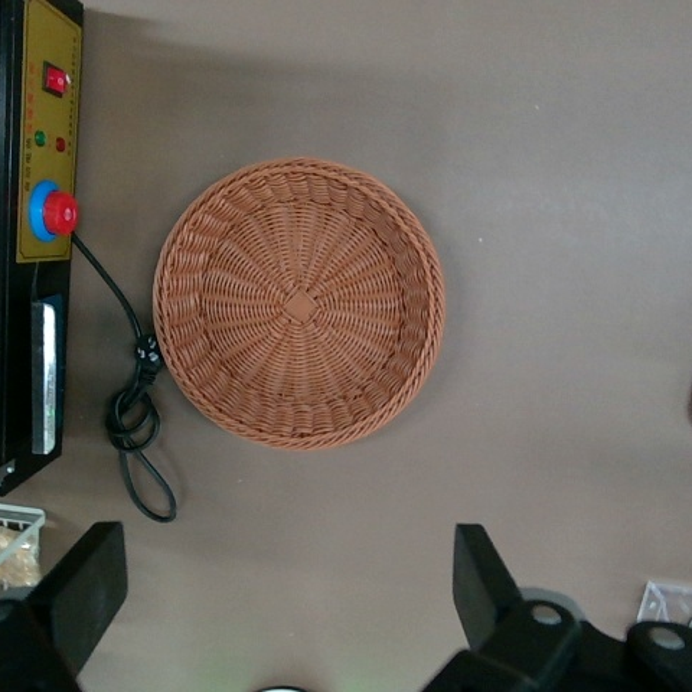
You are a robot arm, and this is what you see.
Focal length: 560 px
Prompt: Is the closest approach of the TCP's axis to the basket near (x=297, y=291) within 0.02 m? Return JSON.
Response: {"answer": false}

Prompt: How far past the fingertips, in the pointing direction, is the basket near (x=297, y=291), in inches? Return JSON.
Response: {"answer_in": 17.5}

